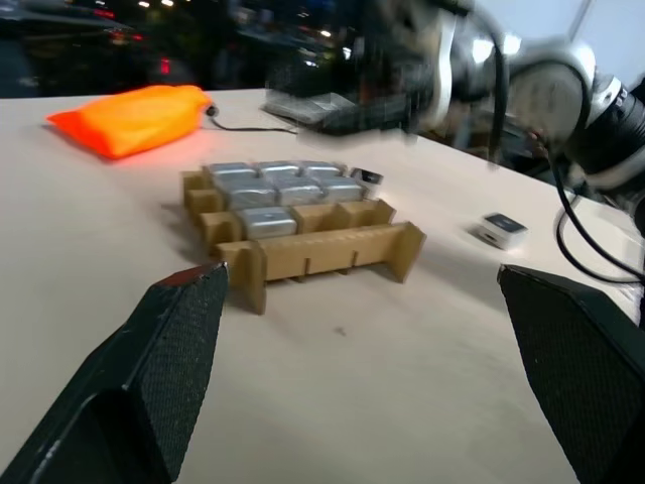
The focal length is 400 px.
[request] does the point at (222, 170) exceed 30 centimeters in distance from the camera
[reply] yes
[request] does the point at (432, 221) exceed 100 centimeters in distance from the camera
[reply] no
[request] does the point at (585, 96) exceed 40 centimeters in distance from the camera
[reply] no
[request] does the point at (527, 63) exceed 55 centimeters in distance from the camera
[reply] no
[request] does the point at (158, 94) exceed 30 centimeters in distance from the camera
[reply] yes
